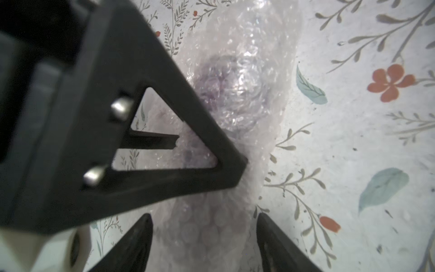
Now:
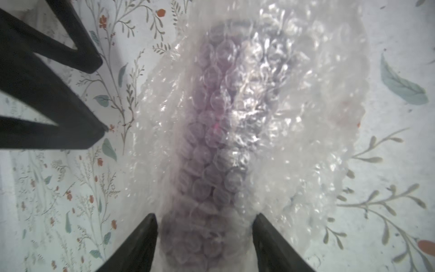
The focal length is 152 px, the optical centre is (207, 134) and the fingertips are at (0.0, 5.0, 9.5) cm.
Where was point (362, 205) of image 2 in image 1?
[281, 186]
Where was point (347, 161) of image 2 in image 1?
[272, 148]
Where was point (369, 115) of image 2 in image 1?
[288, 112]
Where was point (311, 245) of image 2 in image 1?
[246, 220]
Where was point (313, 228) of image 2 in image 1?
[248, 206]
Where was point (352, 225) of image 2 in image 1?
[273, 202]
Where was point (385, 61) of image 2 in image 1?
[299, 70]
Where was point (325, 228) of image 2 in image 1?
[255, 205]
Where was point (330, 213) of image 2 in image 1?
[259, 192]
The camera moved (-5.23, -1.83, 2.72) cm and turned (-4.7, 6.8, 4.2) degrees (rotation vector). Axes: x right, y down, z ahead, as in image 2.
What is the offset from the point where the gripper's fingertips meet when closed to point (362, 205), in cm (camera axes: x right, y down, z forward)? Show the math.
Same point in image 1: (281, 186)
Lens distortion: small
With the camera's turn undone = (281, 186) rotated by (4.7, -6.8, -4.2) degrees = (261, 166)
Shift in x = 261 - 362 = -101 px
Pixels from centre = 261 - 207 = 54 px
Depth = (focal length * move right - pixels from centre * move ahead) / shift = (152 * (-5.23) - 54 * 2.72) / (-101) = (-794.96 - 146.88) / (-101) = -941.84 / (-101) = 9.3 cm
Right of the camera ≈ 9.6 cm
Down from the camera ≈ 4.1 cm
From the fingertips = (right, down, depth) - fingertips = (9.6, 4.1, 9.3) - (0.0, 5.0, 9.5) = (9.6, -0.9, -0.2) cm
Is that point where the fingertips would close? no
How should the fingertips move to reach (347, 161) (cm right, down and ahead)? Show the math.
Same point in image 1: (272, 148)
Lens distortion: small
With the camera's turn undone = (272, 148) rotated by (4.7, -6.8, -4.2) degrees = (252, 131)
Shift in x = 252 - 347 = -95 px
Pixels from centre = 252 - 207 = 45 px
Depth = (focal length * move right - pixels from centre * move ahead) / shift = (152 * (-5.23) - 45 * 2.72) / (-95) = (-794.96 - 122.4) / (-95) = -917.36 / (-95) = 9.7 cm
Right of the camera ≈ 9.0 cm
Down from the camera ≈ 1.6 cm
From the fingertips = (right, down, depth) - fingertips = (9.0, 1.6, 9.7) - (0.0, 5.0, 9.5) = (9.0, -3.4, 0.2) cm
Is that point where the fingertips would close? no
